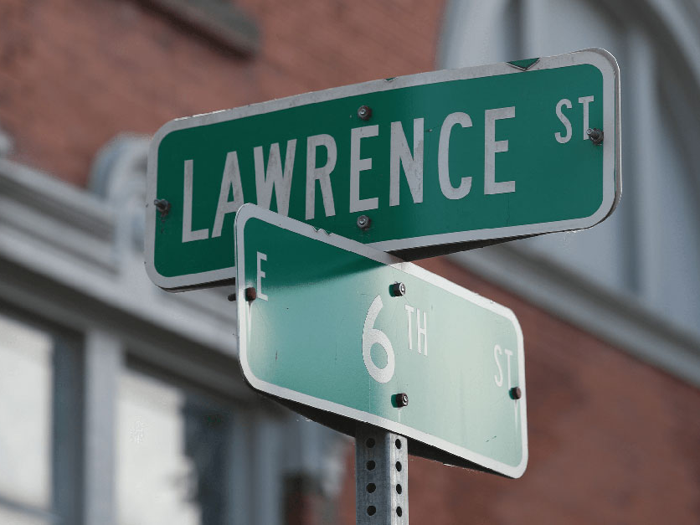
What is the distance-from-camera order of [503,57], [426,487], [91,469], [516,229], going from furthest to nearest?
[503,57]
[426,487]
[91,469]
[516,229]

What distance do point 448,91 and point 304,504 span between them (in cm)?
811

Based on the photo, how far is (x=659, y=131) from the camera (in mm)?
20864

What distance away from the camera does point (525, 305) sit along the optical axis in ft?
55.7

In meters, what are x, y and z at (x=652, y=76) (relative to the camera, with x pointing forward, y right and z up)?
(20.43, 2.00, 1.23)

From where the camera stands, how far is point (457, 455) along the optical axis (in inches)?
231

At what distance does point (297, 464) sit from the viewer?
14.0 meters

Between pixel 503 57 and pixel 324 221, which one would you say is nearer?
pixel 324 221

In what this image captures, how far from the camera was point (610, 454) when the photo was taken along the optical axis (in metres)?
17.8

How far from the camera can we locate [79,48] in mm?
12927

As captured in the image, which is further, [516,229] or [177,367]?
[177,367]

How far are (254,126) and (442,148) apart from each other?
469mm

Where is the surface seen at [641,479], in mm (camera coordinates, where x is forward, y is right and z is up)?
(18141, 1710, -1271)

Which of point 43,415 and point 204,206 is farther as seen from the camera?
point 43,415

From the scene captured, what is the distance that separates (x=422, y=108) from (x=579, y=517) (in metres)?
11.3

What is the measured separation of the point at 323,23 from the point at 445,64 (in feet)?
5.26

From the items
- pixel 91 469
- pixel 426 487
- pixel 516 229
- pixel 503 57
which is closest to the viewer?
pixel 516 229

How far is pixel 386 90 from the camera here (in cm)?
599

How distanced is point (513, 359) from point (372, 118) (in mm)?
631

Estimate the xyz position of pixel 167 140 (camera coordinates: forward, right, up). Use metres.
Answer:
(6.30, -0.37, 0.25)

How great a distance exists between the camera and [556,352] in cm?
1729

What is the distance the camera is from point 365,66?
1564cm

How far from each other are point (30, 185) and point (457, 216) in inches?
247
